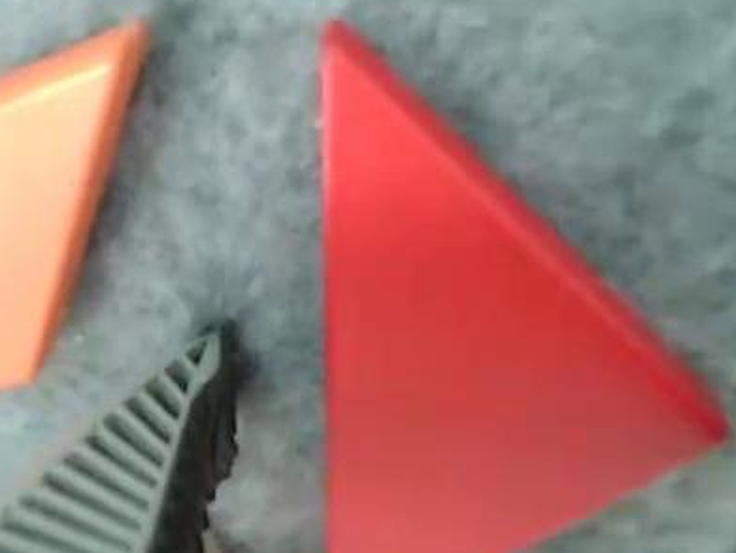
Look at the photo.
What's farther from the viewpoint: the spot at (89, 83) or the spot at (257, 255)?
the spot at (257, 255)
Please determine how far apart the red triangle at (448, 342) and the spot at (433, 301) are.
0.6 centimeters
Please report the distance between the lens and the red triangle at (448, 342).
9.7 centimeters
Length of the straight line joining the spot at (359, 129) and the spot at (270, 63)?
1.4 centimeters
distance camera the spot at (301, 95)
9.0 centimeters
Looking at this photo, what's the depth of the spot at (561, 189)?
9.6 centimeters
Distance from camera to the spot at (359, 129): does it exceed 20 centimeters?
no
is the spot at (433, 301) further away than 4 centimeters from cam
yes
